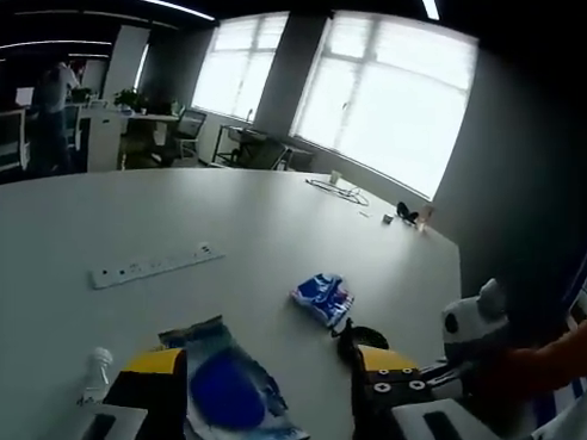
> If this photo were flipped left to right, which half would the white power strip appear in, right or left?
right
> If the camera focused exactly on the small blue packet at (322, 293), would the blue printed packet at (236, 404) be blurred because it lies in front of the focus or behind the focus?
in front of the focus
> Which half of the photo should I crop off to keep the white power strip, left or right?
right
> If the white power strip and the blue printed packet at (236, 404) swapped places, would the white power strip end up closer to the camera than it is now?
yes
